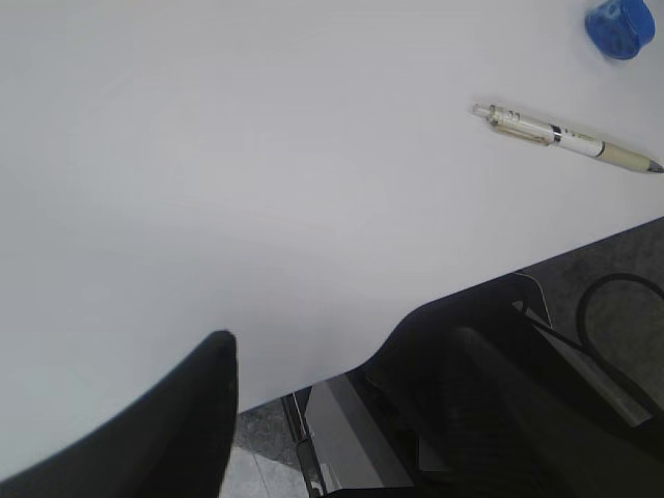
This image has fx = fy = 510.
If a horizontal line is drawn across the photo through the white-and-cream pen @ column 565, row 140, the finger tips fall below it.
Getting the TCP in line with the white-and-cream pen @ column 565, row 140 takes 15.6 cm right and 0.5 cm up.
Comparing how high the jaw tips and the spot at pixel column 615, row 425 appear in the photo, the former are higher.
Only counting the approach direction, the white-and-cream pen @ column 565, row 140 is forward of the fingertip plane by 25.1 cm.
